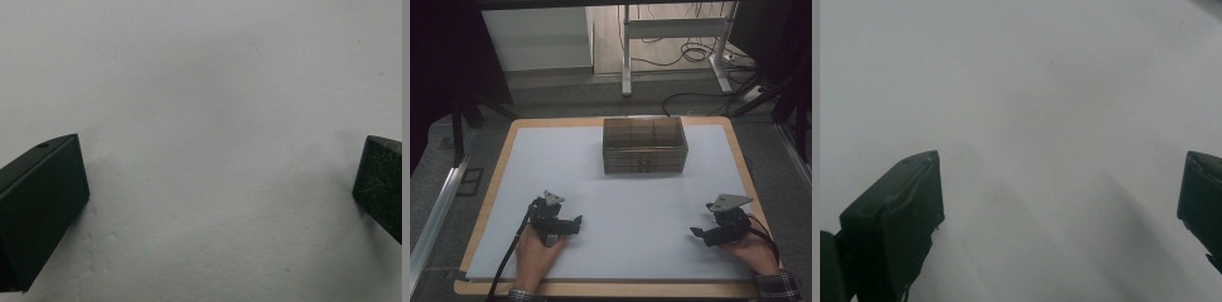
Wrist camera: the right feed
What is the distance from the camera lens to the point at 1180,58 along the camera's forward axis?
0.512 ft

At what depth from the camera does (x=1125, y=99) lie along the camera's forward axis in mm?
144

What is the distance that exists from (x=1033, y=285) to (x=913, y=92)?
98 millimetres

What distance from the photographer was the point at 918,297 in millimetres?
110

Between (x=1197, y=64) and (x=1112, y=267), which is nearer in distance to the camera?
(x=1112, y=267)

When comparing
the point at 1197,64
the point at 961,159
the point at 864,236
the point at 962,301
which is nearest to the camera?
the point at 864,236

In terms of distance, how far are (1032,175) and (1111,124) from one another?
0.04 meters

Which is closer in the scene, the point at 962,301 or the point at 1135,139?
the point at 962,301

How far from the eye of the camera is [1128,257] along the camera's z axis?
119mm

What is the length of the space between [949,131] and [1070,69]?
0.216 feet

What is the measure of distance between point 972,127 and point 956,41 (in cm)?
5.0

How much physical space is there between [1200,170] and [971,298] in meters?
0.09

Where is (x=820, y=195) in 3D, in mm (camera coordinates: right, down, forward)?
(-78, 17, 123)

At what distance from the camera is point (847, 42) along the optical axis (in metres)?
0.15

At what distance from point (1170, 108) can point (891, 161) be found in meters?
0.13

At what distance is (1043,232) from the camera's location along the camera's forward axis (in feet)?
0.40

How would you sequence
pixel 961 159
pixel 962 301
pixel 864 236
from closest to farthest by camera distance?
1. pixel 864 236
2. pixel 962 301
3. pixel 961 159

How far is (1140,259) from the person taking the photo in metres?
0.12

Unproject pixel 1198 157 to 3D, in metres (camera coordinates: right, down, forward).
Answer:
(0.051, 0.002, 0.086)

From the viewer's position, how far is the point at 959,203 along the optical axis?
0.406 feet

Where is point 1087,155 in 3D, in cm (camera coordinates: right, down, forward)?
(2.9, 0.2, 13.3)

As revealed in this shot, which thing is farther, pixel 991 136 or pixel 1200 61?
pixel 1200 61

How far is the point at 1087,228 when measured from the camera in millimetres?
122
